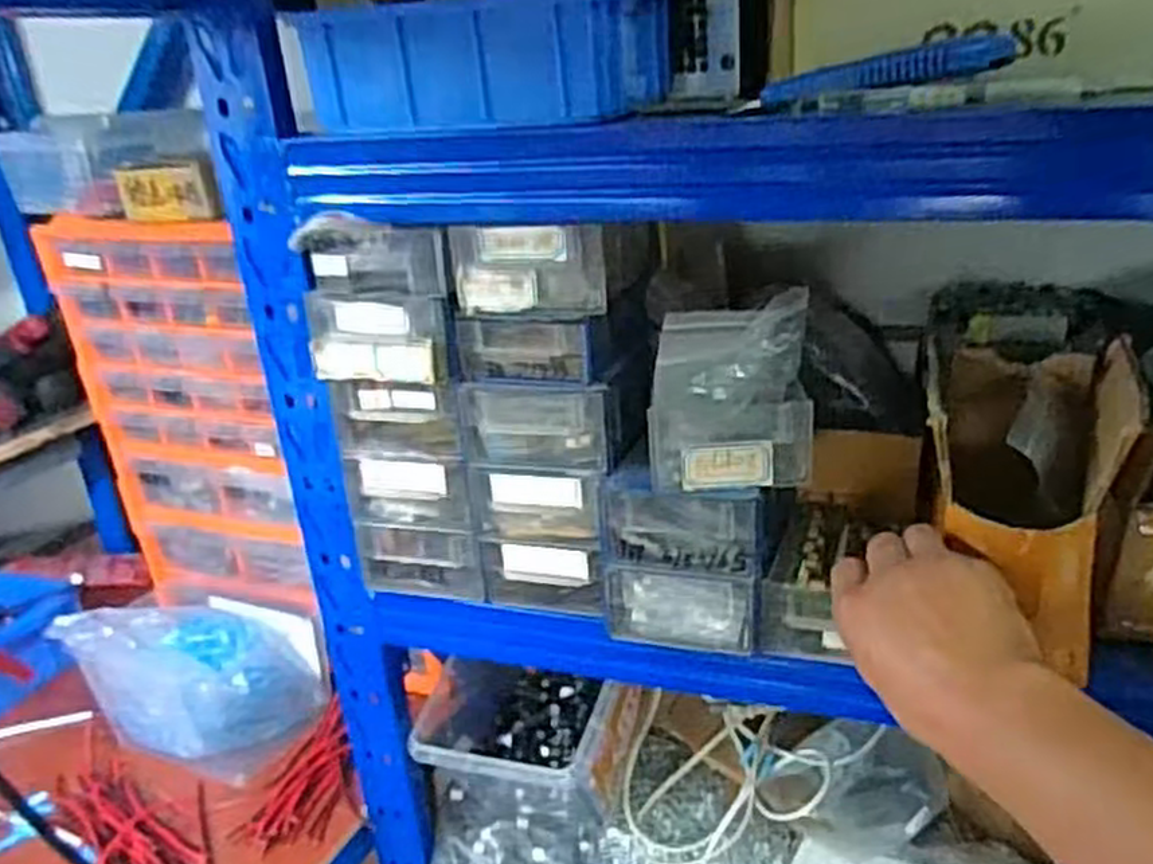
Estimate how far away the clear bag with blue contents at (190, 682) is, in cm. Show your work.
Opposite edges: (90, 694), (326, 689)
Physical size ≈ 22.0 cm
Apparent size = √((326 − 90)² + (694 − 689)²) = 236 px
Focal length ≈ 980 px
Depth = focal length × physical size / apparent size = 980 × 22.0 / 236 = 91.4 cm
